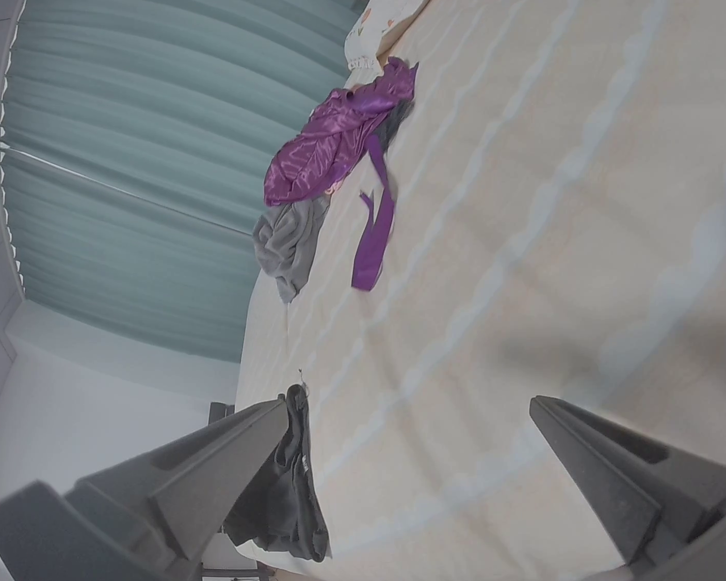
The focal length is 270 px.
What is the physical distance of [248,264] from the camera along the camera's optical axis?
2000 mm

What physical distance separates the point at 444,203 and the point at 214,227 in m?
1.94

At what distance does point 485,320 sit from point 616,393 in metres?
0.07

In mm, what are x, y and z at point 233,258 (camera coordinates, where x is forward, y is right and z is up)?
(1943, -984, 229)

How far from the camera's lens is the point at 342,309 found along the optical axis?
30.9 cm

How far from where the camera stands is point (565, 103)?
0.346ft

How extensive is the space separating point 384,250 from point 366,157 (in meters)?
0.21

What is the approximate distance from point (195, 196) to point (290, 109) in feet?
2.72

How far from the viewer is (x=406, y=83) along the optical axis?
0.31 metres

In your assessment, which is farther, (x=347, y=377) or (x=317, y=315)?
(x=317, y=315)

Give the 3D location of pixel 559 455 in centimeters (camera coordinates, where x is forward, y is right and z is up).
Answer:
(6.4, 6.0, -5.4)

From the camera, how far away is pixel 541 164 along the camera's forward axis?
0.387 feet

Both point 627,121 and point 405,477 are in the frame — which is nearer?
point 627,121

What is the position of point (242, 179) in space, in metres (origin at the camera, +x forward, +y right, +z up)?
(1.567, -0.783, 0.682)

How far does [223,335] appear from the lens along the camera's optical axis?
249.5cm

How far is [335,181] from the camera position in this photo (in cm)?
48.4

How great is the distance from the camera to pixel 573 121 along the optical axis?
0.10 m

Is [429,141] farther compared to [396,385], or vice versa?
[429,141]

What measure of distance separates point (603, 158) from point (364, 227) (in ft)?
0.84

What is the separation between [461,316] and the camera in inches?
5.97

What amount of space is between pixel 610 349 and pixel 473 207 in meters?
0.12

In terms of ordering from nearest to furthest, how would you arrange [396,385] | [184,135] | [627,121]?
[627,121], [396,385], [184,135]

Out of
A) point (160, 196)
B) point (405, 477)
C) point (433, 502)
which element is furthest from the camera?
point (160, 196)
